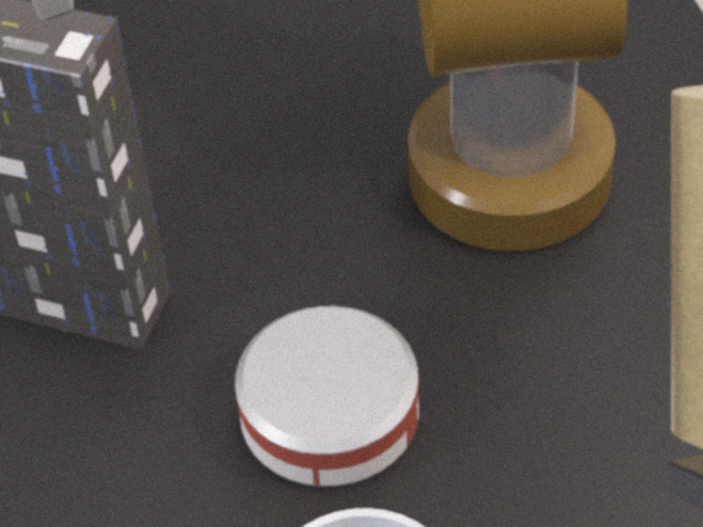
### Tell me how far into the scene the can at (328, 395) sits, measured from the camera.
(A) 192.1 cm
(B) 123.8 cm
(C) 79.8 cm
(C)

### Depth comparison between the box at (42, 166) and the point at (585, 69): which is farther?
(A) the box at (42, 166)
(B) the point at (585, 69)
(B)

### By what amount is the point at (643, 16) deeper than the point at (392, 480)?
(A) 19.7 cm
(B) 33.2 cm
(A)

### Find the distance between the point at (197, 406) and the camera.
(A) 132.6 cm
(B) 209.1 cm
(C) 84.0 cm
(C)

### Which is nearer to us in this shot, the point at (389, 373) or the point at (179, 16)?
(A) the point at (179, 16)
(B) the point at (389, 373)
(B)

